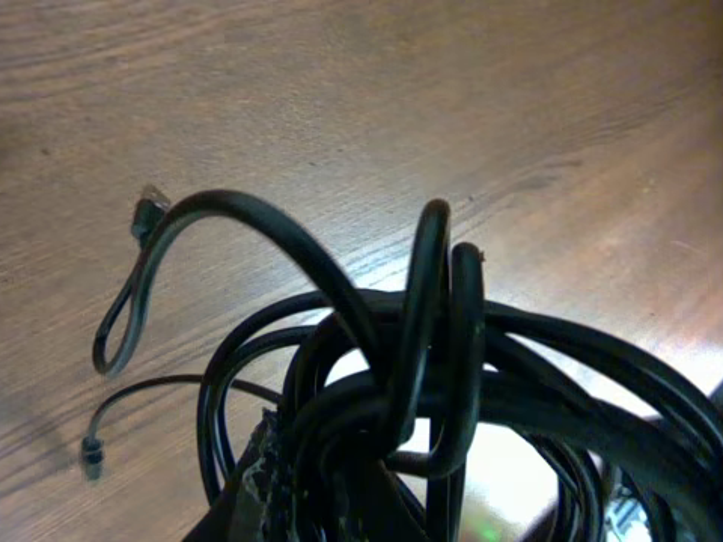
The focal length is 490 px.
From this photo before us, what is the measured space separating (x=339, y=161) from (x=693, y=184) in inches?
18.32

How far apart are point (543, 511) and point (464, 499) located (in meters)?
0.118

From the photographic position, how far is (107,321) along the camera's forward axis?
238 millimetres

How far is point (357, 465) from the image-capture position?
76 mm

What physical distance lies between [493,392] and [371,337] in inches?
0.93

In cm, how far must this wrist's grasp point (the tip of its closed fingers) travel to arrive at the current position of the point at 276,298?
20.2

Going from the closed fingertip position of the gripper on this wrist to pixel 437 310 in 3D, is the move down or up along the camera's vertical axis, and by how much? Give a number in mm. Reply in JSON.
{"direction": "up", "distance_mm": 27}

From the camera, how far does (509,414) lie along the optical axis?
0.290 feet

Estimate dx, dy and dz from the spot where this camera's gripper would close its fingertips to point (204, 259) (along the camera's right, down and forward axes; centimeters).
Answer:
(-7.8, -4.0, 16.8)

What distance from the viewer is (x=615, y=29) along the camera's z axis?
452 mm

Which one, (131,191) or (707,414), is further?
(131,191)

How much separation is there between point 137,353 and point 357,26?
0.760 ft

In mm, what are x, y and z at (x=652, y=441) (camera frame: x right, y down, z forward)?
(59, 35, 104)

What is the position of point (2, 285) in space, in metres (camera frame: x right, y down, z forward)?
(-0.165, 0.007, 0.210)

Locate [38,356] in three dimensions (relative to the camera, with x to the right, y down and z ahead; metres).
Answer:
(-0.155, 0.041, 0.222)

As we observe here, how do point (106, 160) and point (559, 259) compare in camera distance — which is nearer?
point (106, 160)

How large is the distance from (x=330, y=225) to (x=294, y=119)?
6.7cm

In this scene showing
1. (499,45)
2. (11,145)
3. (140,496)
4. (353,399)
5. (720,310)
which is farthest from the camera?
(720,310)

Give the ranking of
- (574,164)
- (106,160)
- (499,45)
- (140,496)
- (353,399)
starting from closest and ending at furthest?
(353,399) → (106,160) → (140,496) → (499,45) → (574,164)

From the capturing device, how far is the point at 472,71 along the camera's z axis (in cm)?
36.0

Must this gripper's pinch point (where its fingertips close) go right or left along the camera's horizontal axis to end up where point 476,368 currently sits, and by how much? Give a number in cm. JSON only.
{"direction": "right", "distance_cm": 2.8}

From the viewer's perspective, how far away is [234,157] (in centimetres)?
26.6

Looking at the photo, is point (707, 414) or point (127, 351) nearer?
point (707, 414)

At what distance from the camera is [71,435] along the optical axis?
234mm

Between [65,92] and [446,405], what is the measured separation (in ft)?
0.748

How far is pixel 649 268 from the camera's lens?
53.8cm

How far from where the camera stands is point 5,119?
0.668 ft
